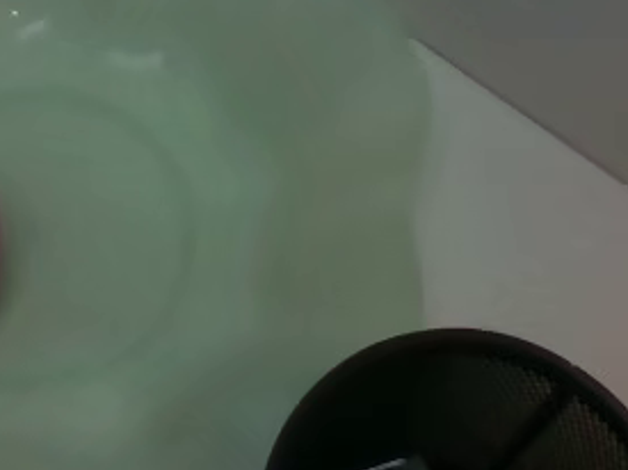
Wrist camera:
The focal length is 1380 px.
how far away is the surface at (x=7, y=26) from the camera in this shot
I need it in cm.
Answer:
40.8 cm
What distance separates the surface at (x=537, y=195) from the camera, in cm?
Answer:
41.2 cm
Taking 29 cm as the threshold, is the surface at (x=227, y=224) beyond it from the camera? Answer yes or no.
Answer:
Yes
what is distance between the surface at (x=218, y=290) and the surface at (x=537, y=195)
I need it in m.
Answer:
0.100 m
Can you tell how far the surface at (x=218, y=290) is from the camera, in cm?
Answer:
38.6 cm
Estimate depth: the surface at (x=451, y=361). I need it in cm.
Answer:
29.5 cm
